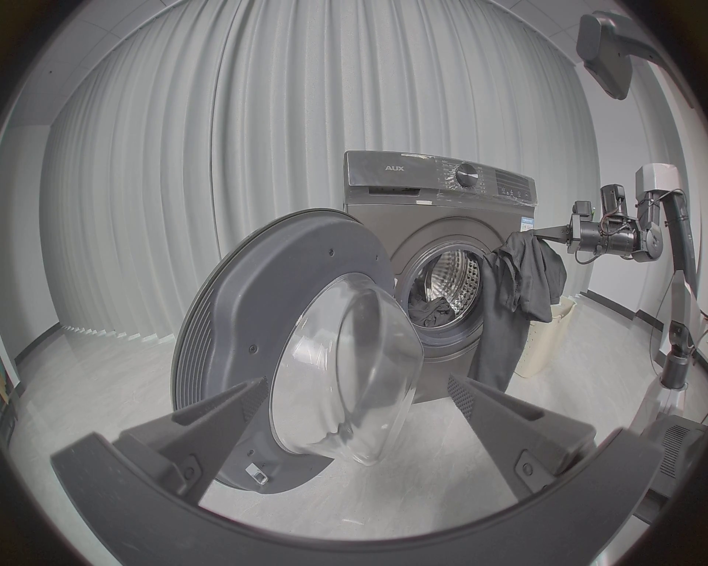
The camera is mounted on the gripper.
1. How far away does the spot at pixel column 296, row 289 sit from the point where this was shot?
~17.8 cm
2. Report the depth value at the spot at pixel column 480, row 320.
~55.5 cm
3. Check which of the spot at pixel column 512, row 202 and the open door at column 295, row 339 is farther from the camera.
The spot at pixel column 512, row 202
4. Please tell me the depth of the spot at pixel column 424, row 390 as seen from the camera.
~63.2 cm
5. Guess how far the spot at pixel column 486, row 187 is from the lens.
~40.7 cm
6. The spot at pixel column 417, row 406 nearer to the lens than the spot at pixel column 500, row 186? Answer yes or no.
No
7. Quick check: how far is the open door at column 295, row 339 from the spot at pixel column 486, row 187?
~55.4 cm
